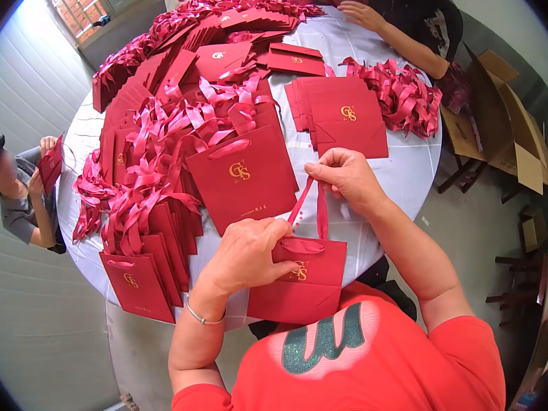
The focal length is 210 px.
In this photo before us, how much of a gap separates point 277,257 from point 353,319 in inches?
5.57

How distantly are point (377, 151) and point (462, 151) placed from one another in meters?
0.798

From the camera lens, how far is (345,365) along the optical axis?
177 mm

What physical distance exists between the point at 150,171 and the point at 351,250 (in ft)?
1.128

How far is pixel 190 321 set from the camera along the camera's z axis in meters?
0.245

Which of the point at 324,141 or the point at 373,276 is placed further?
the point at 373,276

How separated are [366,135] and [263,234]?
0.863ft

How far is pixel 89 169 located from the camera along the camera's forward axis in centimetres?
39.6

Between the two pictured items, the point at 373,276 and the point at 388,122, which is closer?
the point at 388,122

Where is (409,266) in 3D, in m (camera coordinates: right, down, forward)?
(0.198, 0.088, 0.251)

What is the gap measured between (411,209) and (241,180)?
0.968 ft

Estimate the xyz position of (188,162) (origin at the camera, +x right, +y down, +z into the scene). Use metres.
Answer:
(-0.130, -0.066, 0.300)

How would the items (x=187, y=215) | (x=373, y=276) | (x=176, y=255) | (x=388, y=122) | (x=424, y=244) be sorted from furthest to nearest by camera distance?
(x=373, y=276) > (x=388, y=122) > (x=187, y=215) > (x=176, y=255) > (x=424, y=244)

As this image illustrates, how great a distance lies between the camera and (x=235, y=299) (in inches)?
11.90

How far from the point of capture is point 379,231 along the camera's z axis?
277 millimetres

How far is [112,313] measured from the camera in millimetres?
1119

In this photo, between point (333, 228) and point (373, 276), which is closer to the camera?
point (333, 228)

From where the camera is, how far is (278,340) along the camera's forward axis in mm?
245

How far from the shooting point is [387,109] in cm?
35.4

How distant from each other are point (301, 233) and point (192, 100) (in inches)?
12.23

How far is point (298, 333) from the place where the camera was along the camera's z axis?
25.1 centimetres

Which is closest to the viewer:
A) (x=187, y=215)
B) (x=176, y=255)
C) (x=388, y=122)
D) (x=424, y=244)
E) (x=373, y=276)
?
(x=424, y=244)

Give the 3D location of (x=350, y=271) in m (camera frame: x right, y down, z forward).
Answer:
(0.119, 0.103, 0.305)
